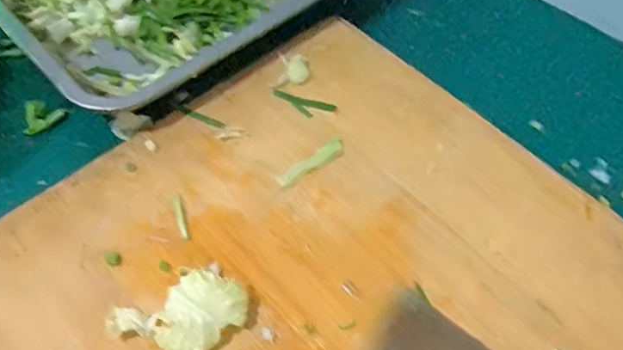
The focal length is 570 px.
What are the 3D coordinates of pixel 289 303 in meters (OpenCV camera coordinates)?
(-0.014, 0.079, 0.345)

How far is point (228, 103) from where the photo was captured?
16.88 inches

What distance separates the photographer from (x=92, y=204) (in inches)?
14.71

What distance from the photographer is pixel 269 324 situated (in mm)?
334

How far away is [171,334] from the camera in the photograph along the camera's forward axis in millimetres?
320

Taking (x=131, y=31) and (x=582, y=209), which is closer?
(x=582, y=209)

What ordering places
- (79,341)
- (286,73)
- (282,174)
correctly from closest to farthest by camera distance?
(79,341)
(282,174)
(286,73)

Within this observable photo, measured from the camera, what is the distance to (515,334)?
1.129 feet

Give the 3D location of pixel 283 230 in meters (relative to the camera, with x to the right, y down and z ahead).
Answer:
(-0.019, 0.037, 0.375)

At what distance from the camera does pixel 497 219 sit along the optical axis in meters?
0.393

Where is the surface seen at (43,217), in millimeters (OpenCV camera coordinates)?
(-178, 28, 367)

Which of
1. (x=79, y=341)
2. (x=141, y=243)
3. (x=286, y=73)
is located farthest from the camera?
(x=286, y=73)

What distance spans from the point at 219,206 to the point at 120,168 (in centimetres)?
7.6

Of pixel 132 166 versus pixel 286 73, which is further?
pixel 286 73

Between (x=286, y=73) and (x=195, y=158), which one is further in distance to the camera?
(x=286, y=73)

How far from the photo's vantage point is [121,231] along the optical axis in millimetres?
366

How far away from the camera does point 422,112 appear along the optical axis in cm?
43.3

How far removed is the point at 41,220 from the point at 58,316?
0.068m

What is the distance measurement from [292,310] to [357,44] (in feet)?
0.747

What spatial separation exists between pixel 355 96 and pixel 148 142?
0.159m

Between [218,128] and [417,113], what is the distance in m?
0.148

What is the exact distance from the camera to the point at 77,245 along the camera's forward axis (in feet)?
1.180

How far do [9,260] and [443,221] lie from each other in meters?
0.285
